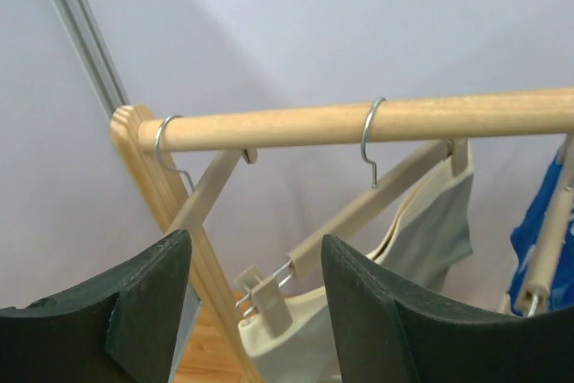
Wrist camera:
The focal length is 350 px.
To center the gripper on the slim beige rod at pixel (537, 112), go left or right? right
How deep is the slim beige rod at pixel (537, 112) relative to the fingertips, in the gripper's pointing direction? 89 mm
